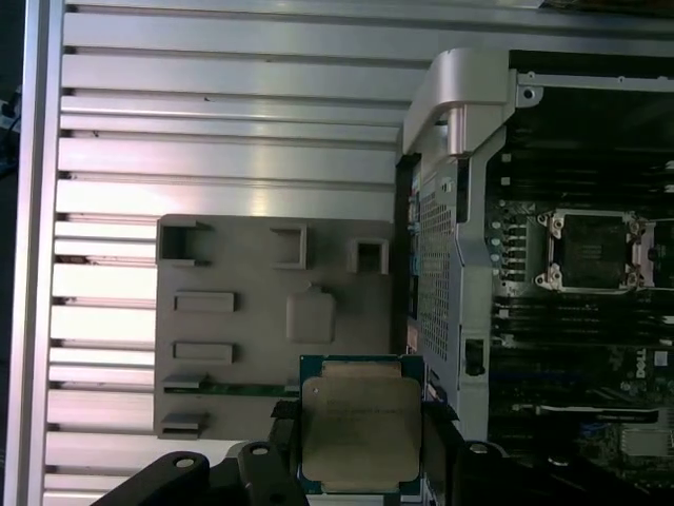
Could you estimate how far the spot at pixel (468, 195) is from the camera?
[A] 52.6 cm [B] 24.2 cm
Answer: [B]
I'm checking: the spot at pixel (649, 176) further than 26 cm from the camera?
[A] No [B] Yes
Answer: [B]
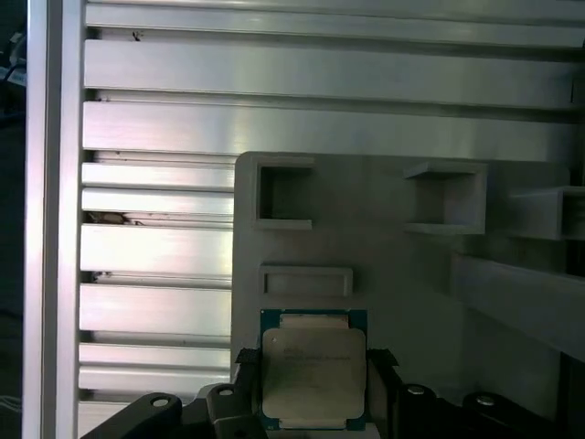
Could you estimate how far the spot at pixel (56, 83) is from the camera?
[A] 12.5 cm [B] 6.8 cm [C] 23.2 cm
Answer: [C]
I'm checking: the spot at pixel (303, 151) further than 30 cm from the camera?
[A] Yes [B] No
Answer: [B]
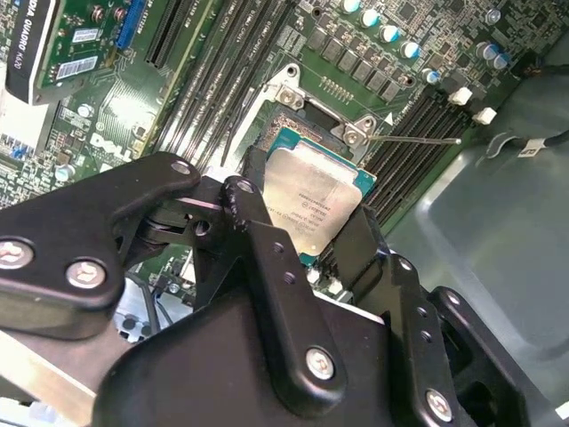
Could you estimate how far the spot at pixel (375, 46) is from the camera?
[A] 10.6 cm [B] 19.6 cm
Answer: [B]
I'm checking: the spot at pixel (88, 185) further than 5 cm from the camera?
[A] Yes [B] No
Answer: [A]
